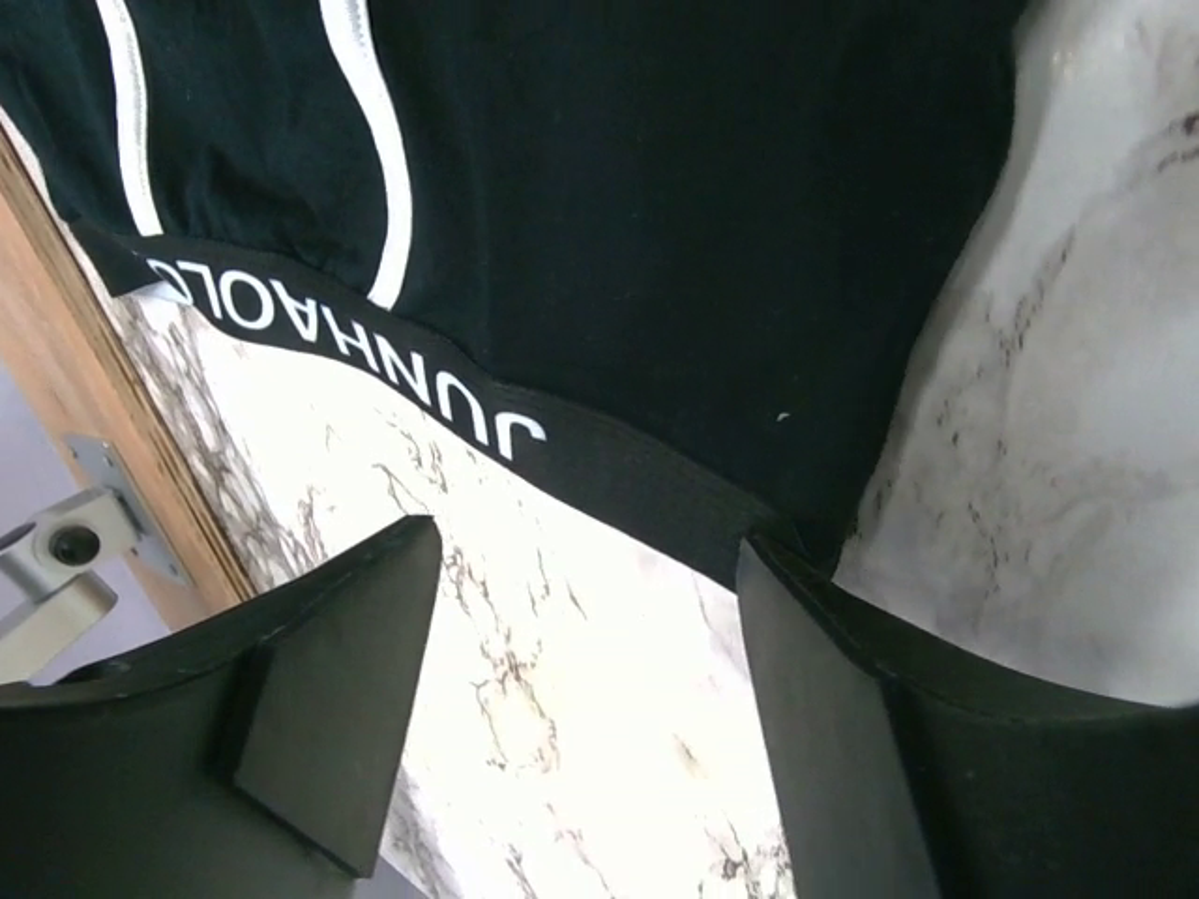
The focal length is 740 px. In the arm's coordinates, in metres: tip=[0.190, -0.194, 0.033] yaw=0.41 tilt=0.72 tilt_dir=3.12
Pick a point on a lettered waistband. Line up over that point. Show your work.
Lettered waistband: at (600, 471)
Where the gripper would land: (628, 506)
Offset right in the image ~ -0.007 m
Offset up in the image ~ 0.007 m
Image right, in the arm's axes = (cos(yaw), sin(yaw)) = (cos(0.41), sin(0.41)) = (0.917, 0.399)
Image up, in the arm's axes = (-sin(yaw), cos(yaw)) = (-0.399, 0.917)
Move = offset right * image right + offset up * image up = -0.007 * (0.917, 0.399) + 0.007 * (-0.399, 0.917) = (-0.009, 0.004) m
Target = tip + move = (0.190, -0.194) + (-0.009, 0.004) = (0.181, -0.190) m
Distance to move = sqrt((-0.009)**2 + 0.004**2) = 0.010 m
Lined up to begin with (within 0.02 m)? 0.010 < 0.02, so yes
